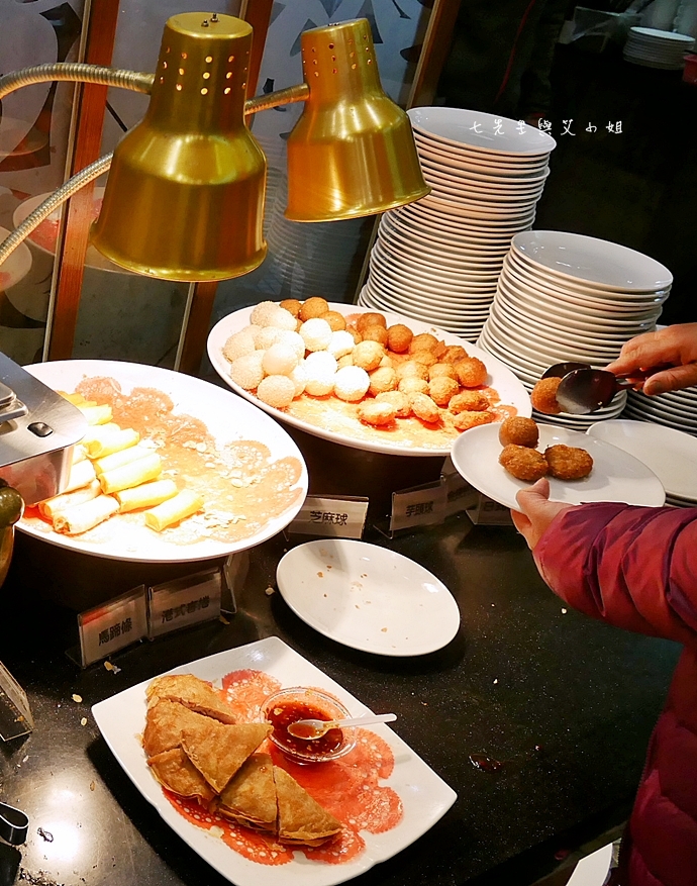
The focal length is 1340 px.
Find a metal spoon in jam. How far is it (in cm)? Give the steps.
Position in the image: (326, 725)
Edges: (288, 731), (396, 715)
Span in the image = √((396 − 288)² + (731 − 715)²) = 109 px
Actual span ≈ 9.4 cm
Depth = focal length × actual span / span in the image = 1340 × 9.4 / 109 = 115.6 cm
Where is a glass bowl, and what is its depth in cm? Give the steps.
Position in the image: (303, 710)
Edges: (267, 698), (349, 751)
Span in the image = √((349 − 267)² + (751 − 698)²) = 98 px
Actual span ≈ 8.4 cm
Depth = focal length × actual span / span in the image = 1340 × 8.4 / 98 = 114.9 cm
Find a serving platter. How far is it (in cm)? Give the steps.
Position in the image: (341, 412)
Edges: (220, 376), (529, 412)
Span in the image = √((529 − 220)² + (412 − 376)²) = 311 px
Actual span ≈ 34.7 cm
Depth = focal length × actual span / span in the image = 1340 × 34.7 / 311 = 149.5 cm
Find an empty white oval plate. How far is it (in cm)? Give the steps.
Position in the image: (367, 597)
Edges: (278, 565), (458, 627)
Span in the image = √((458 − 278)² + (627 − 565)²) = 190 px
Actual span ≈ 18.8 cm
Depth = focal length × actual span / span in the image = 1340 × 18.8 / 190 = 132.6 cm
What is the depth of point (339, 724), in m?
1.154
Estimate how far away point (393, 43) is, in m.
1.885
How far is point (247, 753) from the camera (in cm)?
109.2
